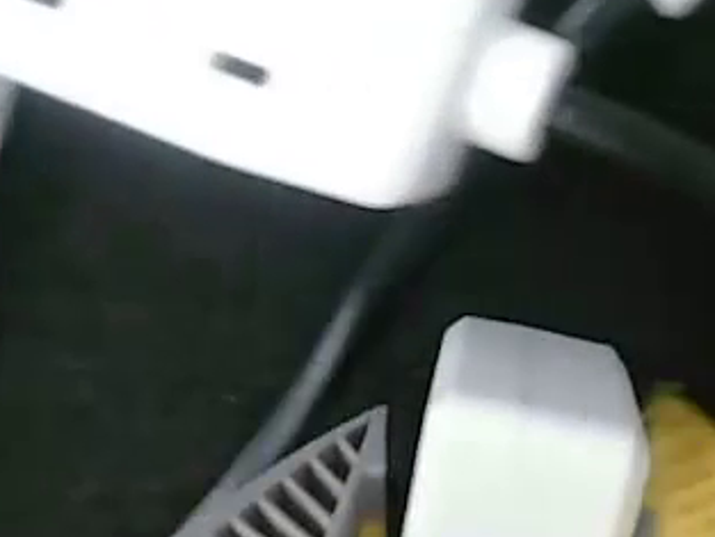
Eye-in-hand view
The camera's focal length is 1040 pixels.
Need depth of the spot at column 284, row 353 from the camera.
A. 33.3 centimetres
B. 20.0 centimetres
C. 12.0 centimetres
C
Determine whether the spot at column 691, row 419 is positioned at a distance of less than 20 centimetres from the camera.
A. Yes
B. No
A
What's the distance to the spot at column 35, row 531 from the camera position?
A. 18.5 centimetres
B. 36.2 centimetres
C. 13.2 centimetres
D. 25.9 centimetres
C
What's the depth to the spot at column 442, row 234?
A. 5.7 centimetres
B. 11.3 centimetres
B
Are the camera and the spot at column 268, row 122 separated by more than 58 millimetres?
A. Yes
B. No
A
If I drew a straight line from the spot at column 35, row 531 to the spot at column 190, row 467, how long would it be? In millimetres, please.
22 millimetres
